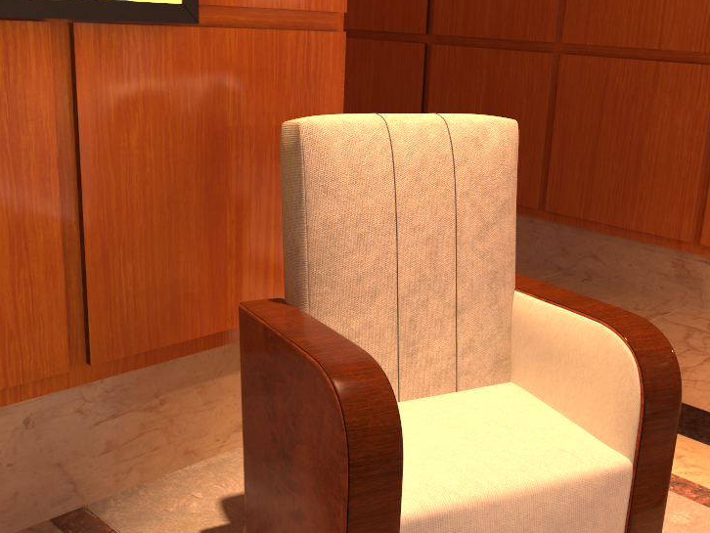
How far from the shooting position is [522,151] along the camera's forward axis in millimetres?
4277

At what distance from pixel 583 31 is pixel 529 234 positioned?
103 cm

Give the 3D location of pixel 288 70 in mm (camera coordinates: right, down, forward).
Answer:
(-168, -493, 2195)

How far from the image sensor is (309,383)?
150cm

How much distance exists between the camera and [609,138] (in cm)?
392

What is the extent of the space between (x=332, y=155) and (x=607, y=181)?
2.53 m

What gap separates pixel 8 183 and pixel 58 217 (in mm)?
130

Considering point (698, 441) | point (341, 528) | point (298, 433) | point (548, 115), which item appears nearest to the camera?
point (341, 528)

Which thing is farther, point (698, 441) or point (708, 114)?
point (708, 114)

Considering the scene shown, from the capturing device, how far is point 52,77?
70.1 inches

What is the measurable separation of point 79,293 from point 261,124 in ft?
1.98

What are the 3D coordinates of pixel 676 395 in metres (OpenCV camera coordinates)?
(0.63, 0.25, 1.68)

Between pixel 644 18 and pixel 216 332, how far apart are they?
8.25 ft

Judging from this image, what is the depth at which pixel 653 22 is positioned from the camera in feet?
12.1

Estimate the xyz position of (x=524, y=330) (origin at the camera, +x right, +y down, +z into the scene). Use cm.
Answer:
(39, 14, 195)

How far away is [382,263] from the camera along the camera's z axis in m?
1.80

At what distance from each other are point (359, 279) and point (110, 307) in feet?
1.98

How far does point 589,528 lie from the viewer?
166 cm

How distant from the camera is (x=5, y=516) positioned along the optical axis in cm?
197

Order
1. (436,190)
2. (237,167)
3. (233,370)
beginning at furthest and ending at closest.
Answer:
(233,370) → (237,167) → (436,190)

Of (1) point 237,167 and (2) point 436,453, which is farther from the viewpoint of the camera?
(1) point 237,167

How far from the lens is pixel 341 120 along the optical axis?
1.77 metres
